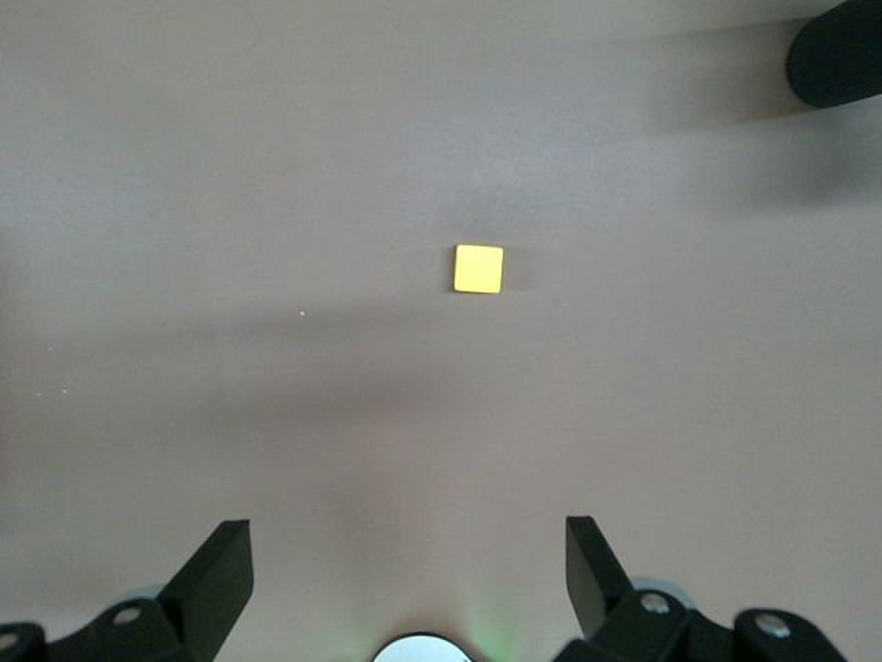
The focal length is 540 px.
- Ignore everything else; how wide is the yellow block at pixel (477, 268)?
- 5.3 centimeters or so.
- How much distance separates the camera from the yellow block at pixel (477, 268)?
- About 57.5 centimeters.
